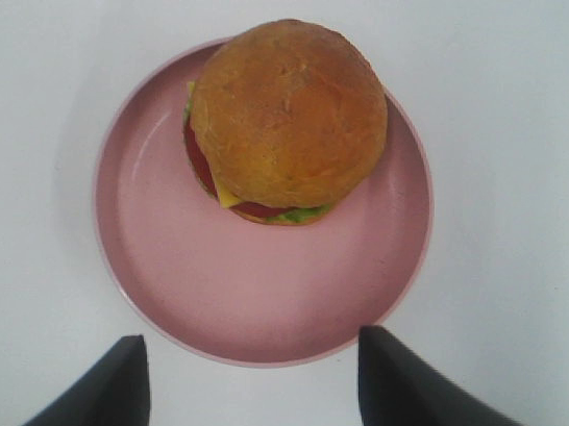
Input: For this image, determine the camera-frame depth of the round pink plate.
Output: 0.334 metres
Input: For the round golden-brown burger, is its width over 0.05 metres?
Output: yep
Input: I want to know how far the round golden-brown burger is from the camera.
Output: 0.251 metres
